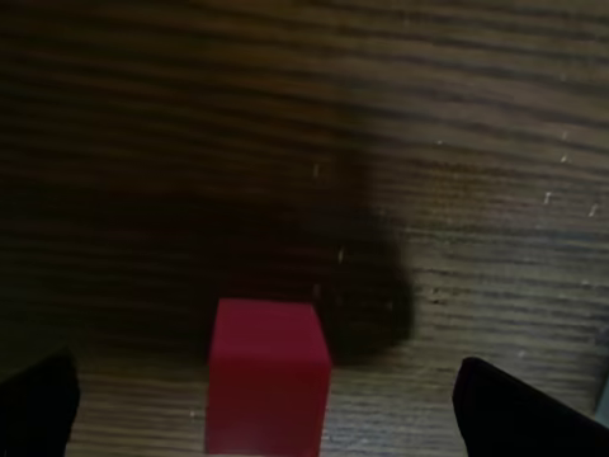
The red cube near (268, 376) has a depth from the camera of 3.3 inches.
The z-distance from the camera to pixel (478, 156) is 4.2 inches.
Pixel (196, 131) sits 3.9 inches from the camera.
Looking at pixel (223, 56) and pixel (596, 387), the camera sits closer to pixel (223, 56).
Measured from the camera, pixel (111, 432) is 4.5 inches away.
In this image, the depth of pixel (459, 215) is roughly 4.4 inches.
The distance between the lens and pixel (489, 245) is 4.5 inches.
From pixel (111, 432) to pixel (478, 156) it is 5.0 inches.
